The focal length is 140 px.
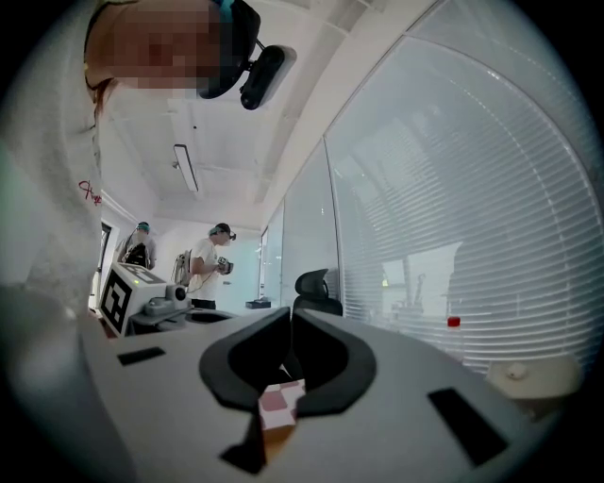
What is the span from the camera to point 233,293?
10.048 ft

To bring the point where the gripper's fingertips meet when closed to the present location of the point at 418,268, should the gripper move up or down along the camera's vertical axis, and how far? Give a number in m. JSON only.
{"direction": "down", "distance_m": 0.045}

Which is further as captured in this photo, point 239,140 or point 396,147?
point 239,140

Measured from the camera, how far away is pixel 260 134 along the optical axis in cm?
201.8

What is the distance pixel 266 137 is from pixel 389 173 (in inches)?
89.82

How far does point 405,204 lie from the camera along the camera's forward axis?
0.482m

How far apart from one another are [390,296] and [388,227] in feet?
0.955

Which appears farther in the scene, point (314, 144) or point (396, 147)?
point (314, 144)

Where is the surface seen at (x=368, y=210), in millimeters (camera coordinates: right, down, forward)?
(367, -153, 663)

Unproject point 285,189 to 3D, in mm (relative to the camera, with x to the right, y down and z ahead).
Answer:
(-145, -766, 2019)

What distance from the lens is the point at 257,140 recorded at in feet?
6.959

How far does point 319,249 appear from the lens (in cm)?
105.0

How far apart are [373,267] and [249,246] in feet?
10.754

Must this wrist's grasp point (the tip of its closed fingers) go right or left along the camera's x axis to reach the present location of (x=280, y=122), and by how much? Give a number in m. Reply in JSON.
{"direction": "left", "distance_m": 0.220}

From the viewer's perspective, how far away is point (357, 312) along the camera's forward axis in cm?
64.9

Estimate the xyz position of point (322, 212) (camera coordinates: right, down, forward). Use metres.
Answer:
(0.206, -0.219, 1.070)

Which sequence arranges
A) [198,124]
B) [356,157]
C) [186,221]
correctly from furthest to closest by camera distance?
[186,221]
[198,124]
[356,157]

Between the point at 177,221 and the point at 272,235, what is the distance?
2.689m

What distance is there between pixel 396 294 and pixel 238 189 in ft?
12.015

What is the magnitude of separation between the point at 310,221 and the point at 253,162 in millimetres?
2188

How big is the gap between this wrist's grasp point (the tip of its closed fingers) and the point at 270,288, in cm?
232.6

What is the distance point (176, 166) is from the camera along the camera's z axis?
73.93 inches

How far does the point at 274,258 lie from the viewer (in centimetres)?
226.3

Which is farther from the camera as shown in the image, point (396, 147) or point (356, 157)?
point (356, 157)

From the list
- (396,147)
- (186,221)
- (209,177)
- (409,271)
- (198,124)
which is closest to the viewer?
(409,271)

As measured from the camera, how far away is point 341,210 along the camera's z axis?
0.866 metres

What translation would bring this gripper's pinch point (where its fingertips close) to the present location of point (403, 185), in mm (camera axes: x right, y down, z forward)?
(455, -285, 381)
